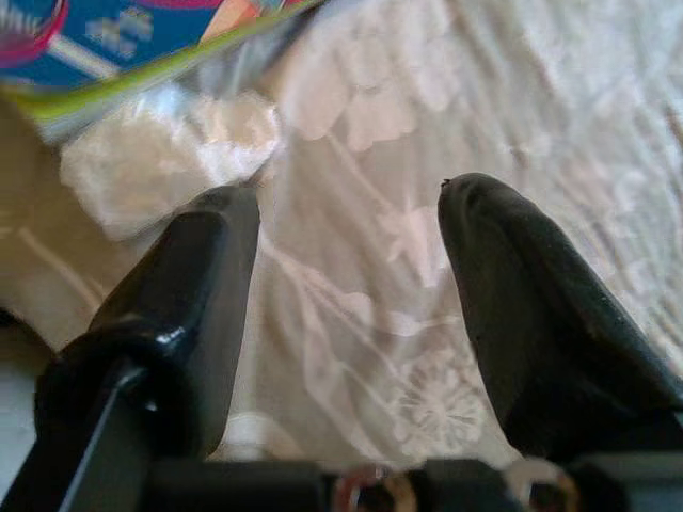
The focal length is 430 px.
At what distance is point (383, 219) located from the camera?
0.225 metres

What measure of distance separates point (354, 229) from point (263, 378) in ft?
0.274

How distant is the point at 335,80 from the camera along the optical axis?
22.0 cm

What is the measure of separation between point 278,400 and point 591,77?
0.941ft

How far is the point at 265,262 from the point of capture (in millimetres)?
196

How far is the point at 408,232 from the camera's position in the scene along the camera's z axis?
0.754 ft

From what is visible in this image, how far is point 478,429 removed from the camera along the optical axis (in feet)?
0.688

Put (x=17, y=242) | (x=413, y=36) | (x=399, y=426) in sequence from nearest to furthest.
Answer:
1. (x=17, y=242)
2. (x=399, y=426)
3. (x=413, y=36)

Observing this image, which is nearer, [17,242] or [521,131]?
[17,242]

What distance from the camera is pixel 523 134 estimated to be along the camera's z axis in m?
0.263

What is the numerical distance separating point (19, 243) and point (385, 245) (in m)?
0.158

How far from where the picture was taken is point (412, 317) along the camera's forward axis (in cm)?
22.3

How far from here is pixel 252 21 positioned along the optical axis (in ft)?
0.588

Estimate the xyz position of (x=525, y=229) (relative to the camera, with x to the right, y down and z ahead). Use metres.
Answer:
(0.030, -0.004, 0.068)

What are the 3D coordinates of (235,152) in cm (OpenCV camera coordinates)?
(-4.1, -4.1, 17.5)

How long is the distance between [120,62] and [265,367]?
134 mm

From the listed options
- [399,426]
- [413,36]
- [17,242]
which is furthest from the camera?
[413,36]

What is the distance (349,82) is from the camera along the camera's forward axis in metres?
0.224

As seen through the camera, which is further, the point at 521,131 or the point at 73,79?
the point at 521,131

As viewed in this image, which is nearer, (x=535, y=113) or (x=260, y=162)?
(x=260, y=162)

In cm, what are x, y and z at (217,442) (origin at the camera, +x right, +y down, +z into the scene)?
(-2.0, 3.1, 7.0)

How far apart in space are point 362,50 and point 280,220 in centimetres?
10.6

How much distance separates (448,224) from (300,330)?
0.403ft
